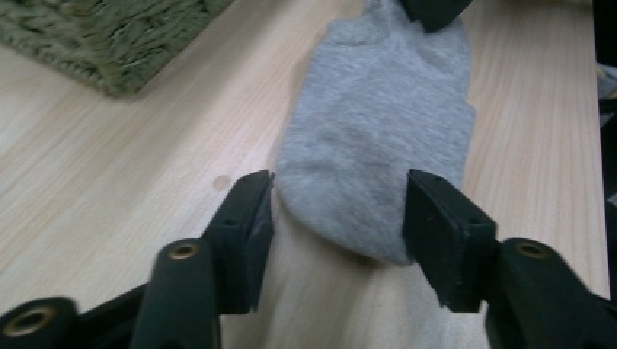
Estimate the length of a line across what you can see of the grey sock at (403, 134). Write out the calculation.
Physical size ≈ 7.0 cm
Edge pixels: (300, 100), (464, 155)
Size in the image = √((464 - 300)² + (155 - 100)²) = 173 px
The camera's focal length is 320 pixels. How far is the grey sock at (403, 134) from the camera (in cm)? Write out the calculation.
Distance from the camera = focal length · physical size / size in the image = 320 · 7.0 / 173 = 12.9 cm
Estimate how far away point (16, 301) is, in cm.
8.9
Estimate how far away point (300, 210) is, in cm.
10.9
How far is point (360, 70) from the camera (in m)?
0.15
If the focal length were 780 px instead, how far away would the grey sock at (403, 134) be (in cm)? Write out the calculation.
Distance from the camera = focal length · physical size / size in the image = 780 · 7.0 / 173 = 31.6 cm
